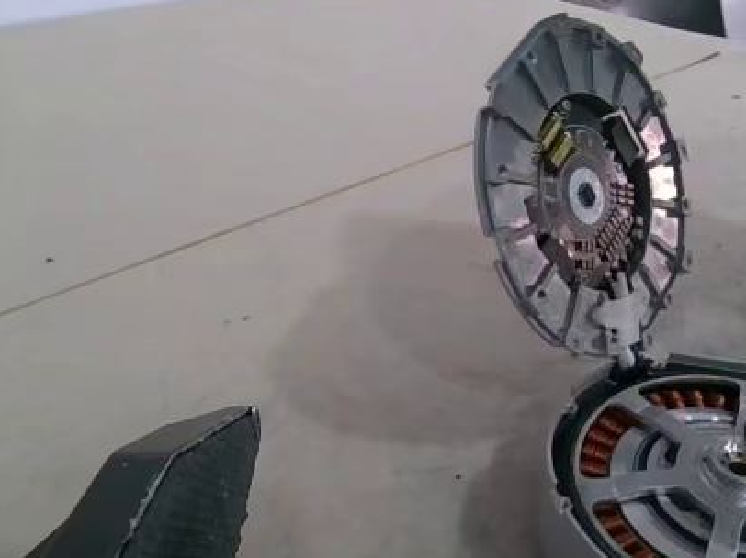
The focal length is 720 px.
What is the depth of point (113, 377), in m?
0.23
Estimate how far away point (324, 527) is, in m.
0.19
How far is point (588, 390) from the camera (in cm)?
20.3
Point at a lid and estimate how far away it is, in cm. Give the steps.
Position in the image: (577, 155)
Endpoints: (581, 21), (581, 353)
Apparent span = 353 − 21 = 332 px
Physical span ≈ 8.9 cm
Distance from the camera = focal length × physical span ÷ apparent span = 720 × 8.9 ÷ 332 = 19.3 cm
